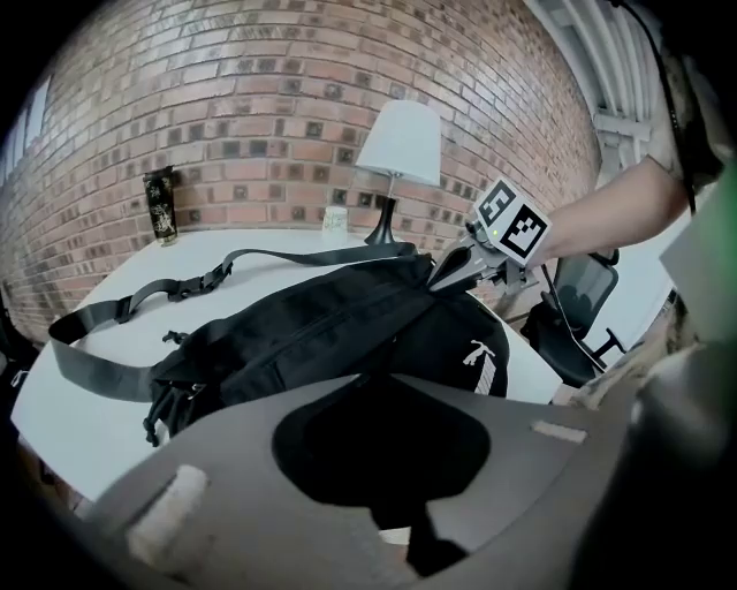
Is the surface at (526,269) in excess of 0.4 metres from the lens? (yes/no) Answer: no
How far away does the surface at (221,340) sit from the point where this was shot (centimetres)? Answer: I'd say 11.0 centimetres.
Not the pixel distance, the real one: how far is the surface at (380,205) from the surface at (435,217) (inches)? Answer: Approximately 9.3 inches.
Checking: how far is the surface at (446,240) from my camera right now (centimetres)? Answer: Roughly 69.9 centimetres.
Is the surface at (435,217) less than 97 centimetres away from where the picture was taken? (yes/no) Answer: yes
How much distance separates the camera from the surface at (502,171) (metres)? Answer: Estimated at 0.578 metres.
